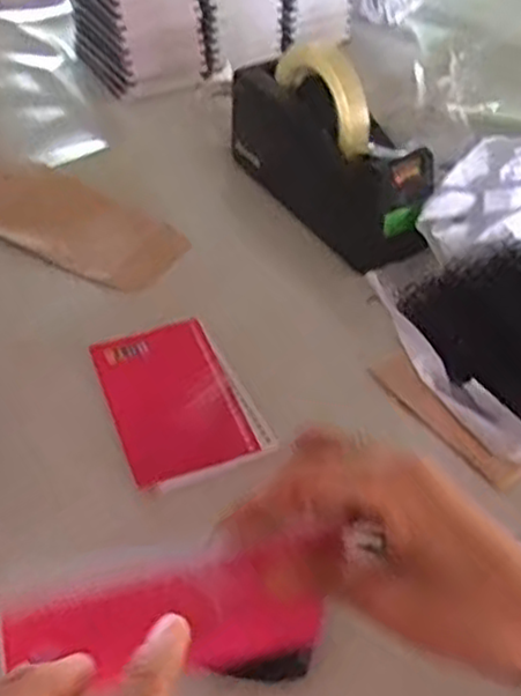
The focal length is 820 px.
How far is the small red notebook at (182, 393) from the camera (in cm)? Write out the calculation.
Edge pixels: (156, 327), (208, 472)
True size ≈ 10.4 cm
Size in pixels = √((208 − 156)² + (472 − 327)²) = 154 px
Distance from the camera = focal length × true size / size in pixels = 820 × 10.4 / 154 = 55.4 cm
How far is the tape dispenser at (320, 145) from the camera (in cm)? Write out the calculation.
Edge pixels: (252, 65), (419, 252)
True size ≈ 20.7 cm
Size in pixels = √((419 − 252)² + (252 − 65)²) = 251 px
Distance from the camera = focal length × true size / size in pixels = 820 × 20.7 / 251 = 67.6 cm
